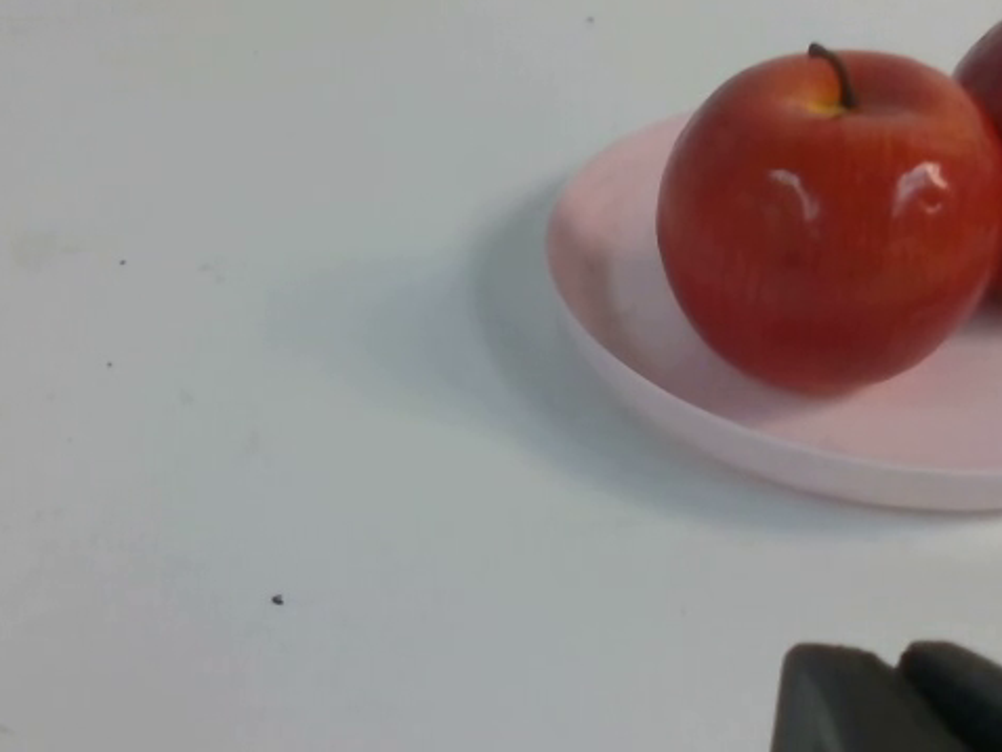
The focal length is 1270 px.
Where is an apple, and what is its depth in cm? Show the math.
Position in the image: (839, 192)
Endpoints: (714, 94), (950, 330)
Size in pixels = √((950 - 714)² + (330 - 94)²) = 334 px
Actual size ≈ 7.9 cm
Distance = focal length × actual size / size in pixels = 1270 × 7.9 / 334 = 30.0 cm
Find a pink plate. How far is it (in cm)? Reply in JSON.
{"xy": [969, 431], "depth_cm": 31.8}
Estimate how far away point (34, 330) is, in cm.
36.7
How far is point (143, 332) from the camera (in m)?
0.364
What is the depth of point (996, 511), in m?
0.300
